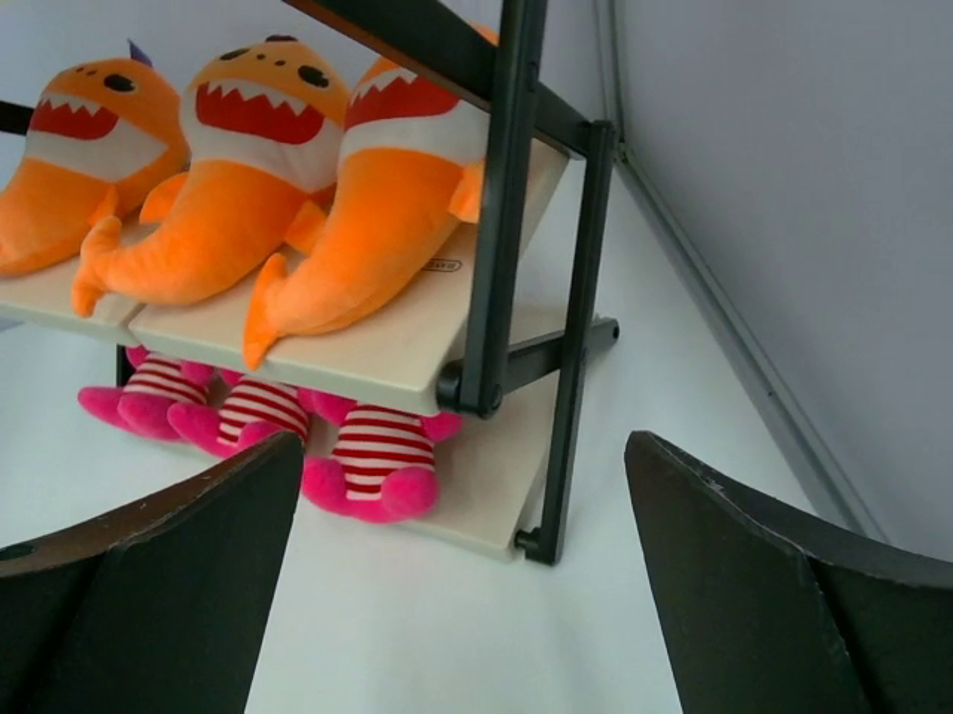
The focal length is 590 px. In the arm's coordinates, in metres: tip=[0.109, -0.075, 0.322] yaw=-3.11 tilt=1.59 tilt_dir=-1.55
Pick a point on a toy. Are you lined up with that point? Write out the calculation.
Toy: at (104, 137)
Going straight down, the gripper lands at: (593, 699)
Error right in the picture ~ -0.286 m
Error up in the picture ~ 0.330 m
Picture right, in the arm's axes = (cos(yaw), sin(yaw)) = (cos(-3.11), sin(-3.11)) = (-1.000, -0.032)
Picture up, in the arm's axes = (-sin(yaw), cos(yaw)) = (0.032, -1.000)
Move = error right * picture right + error up * picture up = -0.286 * (-1.000, -0.032) + 0.330 * (0.032, -1.000) = (0.297, -0.321) m
Target = tip + move = (0.109, -0.075) + (0.297, -0.321) = (0.406, -0.396) m
Distance to move = sqrt(0.297**2 + (-0.321)**2) = 0.437 m
Lined up (within 0.02 m)? 0.437 >= 0.02, so no
